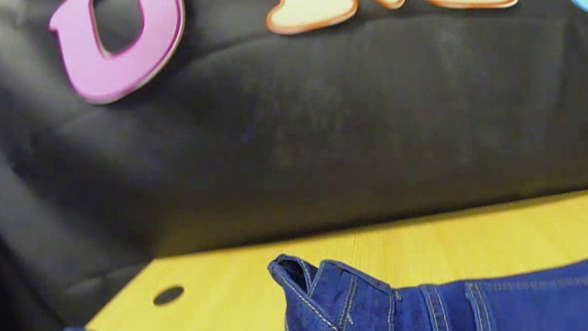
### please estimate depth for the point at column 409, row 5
391 mm

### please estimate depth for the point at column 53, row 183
649 mm

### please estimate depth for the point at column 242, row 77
501 mm

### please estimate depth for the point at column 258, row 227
631 mm

